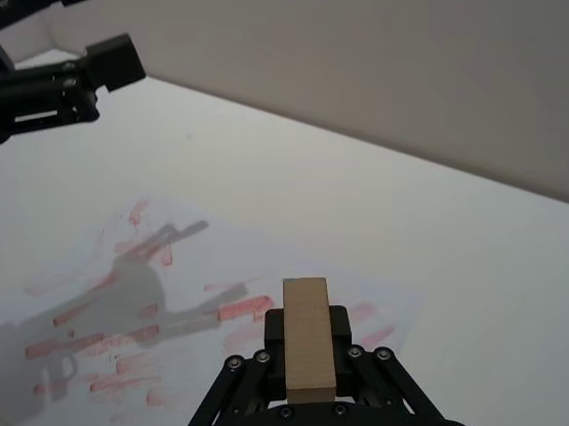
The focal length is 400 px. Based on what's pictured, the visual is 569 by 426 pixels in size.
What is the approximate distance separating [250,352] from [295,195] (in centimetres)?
16.0

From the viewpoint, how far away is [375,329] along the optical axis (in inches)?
11.22

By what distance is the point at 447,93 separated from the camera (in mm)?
384

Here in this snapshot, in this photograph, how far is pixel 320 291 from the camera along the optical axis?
0.154 m

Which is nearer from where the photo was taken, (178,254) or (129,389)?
(129,389)

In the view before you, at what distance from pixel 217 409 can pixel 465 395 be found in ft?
0.643

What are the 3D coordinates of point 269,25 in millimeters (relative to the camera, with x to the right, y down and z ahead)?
(-18, -217, 466)

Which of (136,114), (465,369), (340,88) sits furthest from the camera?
(136,114)

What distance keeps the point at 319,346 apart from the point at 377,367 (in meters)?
0.021

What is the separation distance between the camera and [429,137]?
41.8 centimetres

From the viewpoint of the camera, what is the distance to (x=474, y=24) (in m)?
0.340

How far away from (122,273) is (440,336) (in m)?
0.255

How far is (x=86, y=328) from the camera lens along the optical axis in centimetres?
30.8

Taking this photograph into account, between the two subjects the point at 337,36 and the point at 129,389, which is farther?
the point at 337,36

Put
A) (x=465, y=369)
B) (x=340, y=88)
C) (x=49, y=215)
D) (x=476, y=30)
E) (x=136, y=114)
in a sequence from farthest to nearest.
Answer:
(x=136, y=114) → (x=340, y=88) → (x=49, y=215) → (x=476, y=30) → (x=465, y=369)

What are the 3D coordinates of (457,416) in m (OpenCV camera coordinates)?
(0.107, 0.125, 0.241)

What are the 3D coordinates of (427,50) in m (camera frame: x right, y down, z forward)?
(0.134, -0.154, 0.375)

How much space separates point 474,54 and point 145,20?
0.445m

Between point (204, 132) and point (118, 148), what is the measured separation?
0.098m

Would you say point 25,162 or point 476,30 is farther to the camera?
point 25,162

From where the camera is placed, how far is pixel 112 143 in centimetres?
46.9

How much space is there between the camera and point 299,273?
1.060 feet

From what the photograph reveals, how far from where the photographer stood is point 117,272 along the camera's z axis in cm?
34.1
